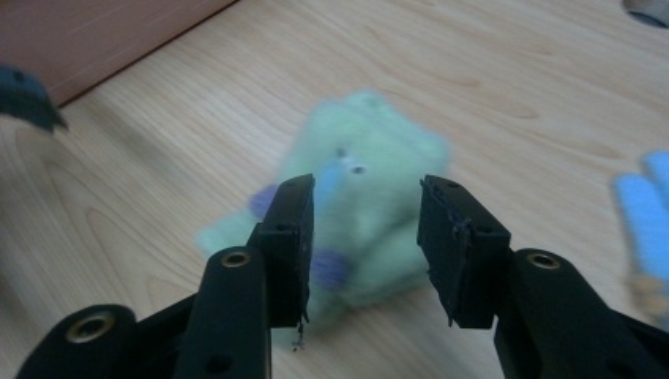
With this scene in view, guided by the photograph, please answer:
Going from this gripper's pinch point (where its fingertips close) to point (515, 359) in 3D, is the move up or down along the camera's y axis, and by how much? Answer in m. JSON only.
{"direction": "down", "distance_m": 0.024}

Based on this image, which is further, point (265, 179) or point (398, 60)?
point (398, 60)

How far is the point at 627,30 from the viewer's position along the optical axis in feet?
0.850

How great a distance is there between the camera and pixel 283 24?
27.0cm

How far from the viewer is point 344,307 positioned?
159mm

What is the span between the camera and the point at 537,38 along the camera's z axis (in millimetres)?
257

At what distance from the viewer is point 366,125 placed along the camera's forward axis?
149 millimetres

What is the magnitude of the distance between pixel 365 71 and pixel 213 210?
13.9 centimetres

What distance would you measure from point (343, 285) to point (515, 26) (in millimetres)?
256

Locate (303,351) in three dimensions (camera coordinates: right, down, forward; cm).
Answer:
(-1.3, 7.2, 15.1)

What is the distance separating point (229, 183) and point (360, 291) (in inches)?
4.26

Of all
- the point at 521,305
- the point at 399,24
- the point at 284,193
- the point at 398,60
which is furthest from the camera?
the point at 399,24

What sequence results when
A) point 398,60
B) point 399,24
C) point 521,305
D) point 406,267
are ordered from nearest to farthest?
point 521,305
point 406,267
point 398,60
point 399,24

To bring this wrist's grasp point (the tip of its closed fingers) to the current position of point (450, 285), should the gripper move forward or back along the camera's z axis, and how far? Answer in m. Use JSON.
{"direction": "back", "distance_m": 0.035}

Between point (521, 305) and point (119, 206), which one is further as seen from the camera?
point (119, 206)

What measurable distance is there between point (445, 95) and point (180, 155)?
17.4 cm

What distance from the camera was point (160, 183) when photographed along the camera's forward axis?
0.646ft

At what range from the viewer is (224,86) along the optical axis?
0.236 meters

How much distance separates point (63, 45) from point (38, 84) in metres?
0.101

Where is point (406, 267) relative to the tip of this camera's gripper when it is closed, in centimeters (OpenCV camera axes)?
(1.7, 2.1, 0.9)

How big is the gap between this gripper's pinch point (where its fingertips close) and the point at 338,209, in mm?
12

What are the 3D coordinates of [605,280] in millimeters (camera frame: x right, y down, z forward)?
(131, 44, 164)

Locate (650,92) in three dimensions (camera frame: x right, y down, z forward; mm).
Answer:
(210, -64, 226)

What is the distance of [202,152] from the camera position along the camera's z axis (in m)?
0.208

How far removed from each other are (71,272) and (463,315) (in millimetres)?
187

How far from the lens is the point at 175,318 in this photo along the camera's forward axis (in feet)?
0.199

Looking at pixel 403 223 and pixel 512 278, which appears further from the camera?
pixel 403 223
